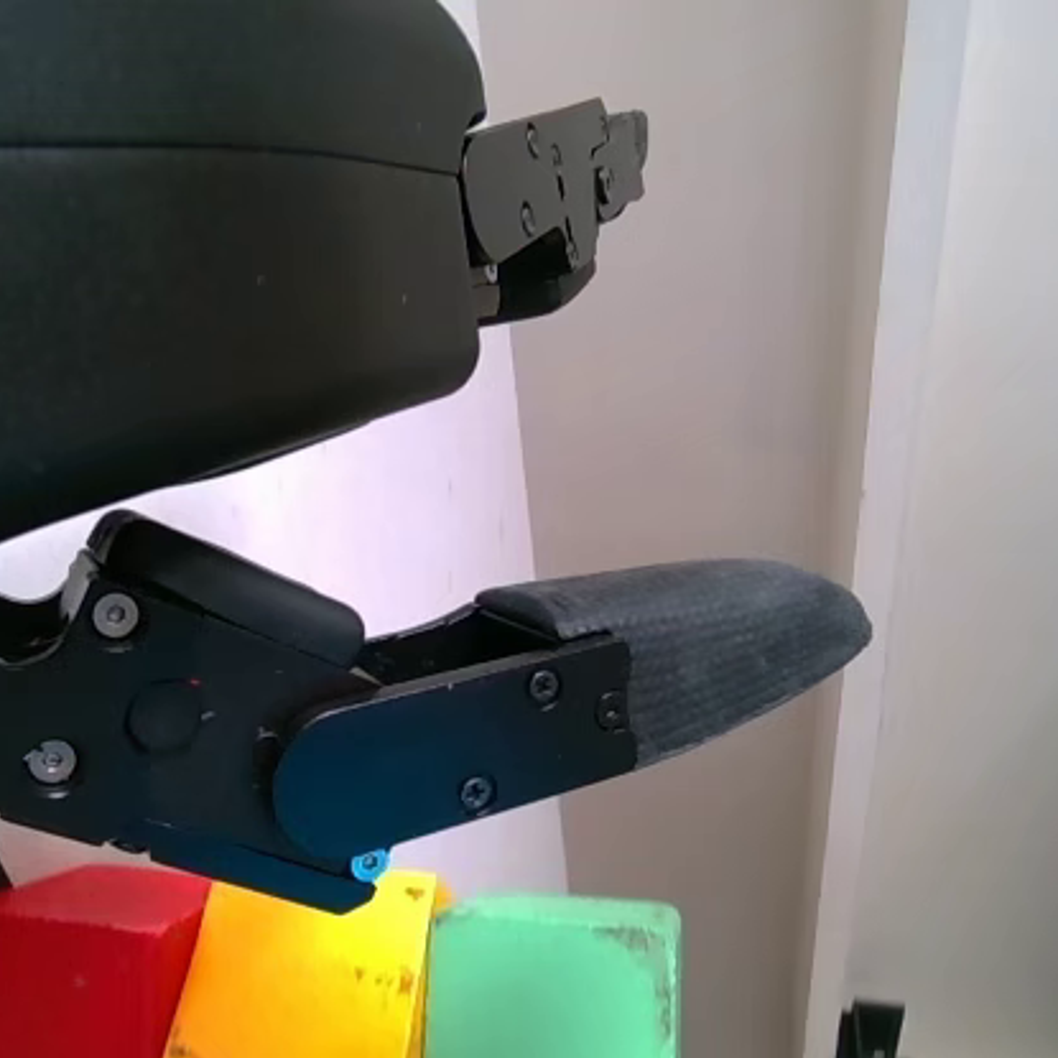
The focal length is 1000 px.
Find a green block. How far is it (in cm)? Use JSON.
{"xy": [551, 1026], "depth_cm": 19.1}
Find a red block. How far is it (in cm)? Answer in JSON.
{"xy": [80, 954], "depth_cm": 19.3}
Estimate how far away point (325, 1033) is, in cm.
19.1
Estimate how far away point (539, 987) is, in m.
0.19
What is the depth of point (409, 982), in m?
0.19
